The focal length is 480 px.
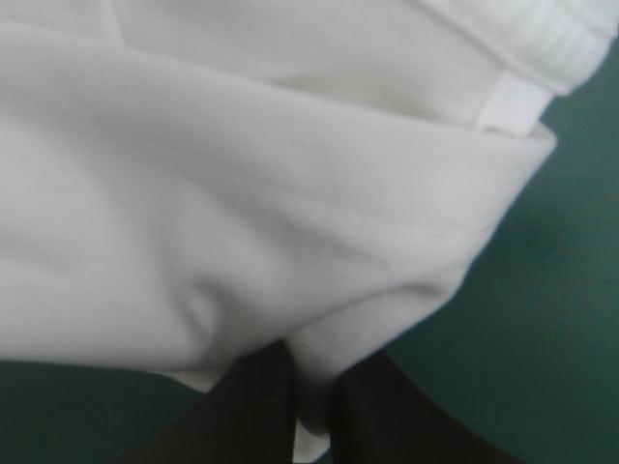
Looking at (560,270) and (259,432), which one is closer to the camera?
(259,432)

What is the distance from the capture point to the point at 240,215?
0.092m

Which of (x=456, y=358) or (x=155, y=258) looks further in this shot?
(x=456, y=358)

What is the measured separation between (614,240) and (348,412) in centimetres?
8.4

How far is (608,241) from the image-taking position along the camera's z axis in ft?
0.384

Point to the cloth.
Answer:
(243, 193)

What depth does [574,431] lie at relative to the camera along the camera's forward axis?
0.134m

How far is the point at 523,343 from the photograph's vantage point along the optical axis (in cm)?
12.8

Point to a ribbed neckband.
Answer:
(542, 40)

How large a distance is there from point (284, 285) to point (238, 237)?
1.3 centimetres

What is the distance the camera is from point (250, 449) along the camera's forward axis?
0.061 m

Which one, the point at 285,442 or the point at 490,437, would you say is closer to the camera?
the point at 285,442

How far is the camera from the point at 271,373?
84 millimetres

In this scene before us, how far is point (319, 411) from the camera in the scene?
0.319 feet

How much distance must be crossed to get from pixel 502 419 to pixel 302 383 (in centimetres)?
7.5

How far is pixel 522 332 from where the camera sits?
0.127m

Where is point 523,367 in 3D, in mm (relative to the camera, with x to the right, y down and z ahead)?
(58, 43, 130)

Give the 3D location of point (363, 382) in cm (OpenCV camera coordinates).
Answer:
(0.9, 2.9, 8.2)

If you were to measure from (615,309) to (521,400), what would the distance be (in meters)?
0.035
